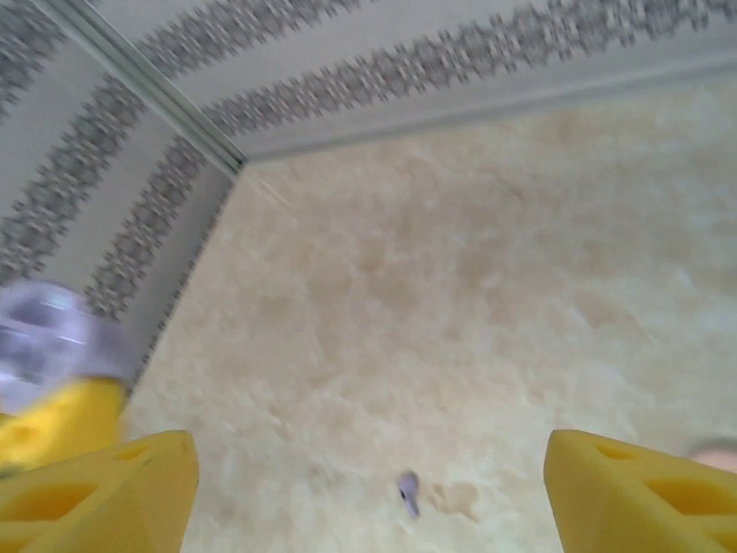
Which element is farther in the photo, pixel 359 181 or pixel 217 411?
pixel 359 181

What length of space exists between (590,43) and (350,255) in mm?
351

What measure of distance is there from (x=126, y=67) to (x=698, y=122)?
30.07 inches

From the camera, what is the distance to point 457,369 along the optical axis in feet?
1.397

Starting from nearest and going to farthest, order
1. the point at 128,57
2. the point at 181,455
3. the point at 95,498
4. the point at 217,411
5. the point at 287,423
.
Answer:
the point at 95,498 → the point at 181,455 → the point at 287,423 → the point at 217,411 → the point at 128,57

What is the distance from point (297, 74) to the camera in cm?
63.9

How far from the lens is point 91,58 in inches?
26.40

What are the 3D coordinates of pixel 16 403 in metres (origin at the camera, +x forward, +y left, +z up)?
(0.159, 0.125, -0.044)

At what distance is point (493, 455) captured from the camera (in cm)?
37.3

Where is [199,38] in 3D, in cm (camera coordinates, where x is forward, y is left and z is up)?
(63.4, 23.9, 34.3)

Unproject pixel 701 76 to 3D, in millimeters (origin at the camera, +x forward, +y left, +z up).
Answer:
(443, -329, 202)

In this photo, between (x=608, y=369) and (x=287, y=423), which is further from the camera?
(x=287, y=423)

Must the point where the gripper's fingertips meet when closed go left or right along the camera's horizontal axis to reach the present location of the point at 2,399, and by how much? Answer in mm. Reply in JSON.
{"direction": "left", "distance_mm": 130}

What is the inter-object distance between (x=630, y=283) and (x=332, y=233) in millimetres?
361

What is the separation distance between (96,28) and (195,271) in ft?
1.252

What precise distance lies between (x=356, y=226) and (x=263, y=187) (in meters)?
0.243

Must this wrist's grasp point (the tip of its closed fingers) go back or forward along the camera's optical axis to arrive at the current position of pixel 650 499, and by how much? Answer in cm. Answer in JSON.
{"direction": "back", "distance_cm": 3.0}

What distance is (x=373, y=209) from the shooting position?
1.940 ft

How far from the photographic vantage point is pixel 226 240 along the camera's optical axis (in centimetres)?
73.5

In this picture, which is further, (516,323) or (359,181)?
(359,181)

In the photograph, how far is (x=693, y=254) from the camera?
14.48 inches

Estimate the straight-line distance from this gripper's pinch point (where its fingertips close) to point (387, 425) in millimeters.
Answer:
357

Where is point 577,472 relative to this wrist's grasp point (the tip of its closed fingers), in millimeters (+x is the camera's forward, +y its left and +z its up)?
(-13, -37, 1)

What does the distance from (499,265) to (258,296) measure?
1.088ft

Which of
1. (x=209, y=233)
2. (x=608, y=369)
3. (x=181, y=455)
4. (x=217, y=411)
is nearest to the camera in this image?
(x=181, y=455)

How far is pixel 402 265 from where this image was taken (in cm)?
52.0

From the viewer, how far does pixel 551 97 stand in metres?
0.527
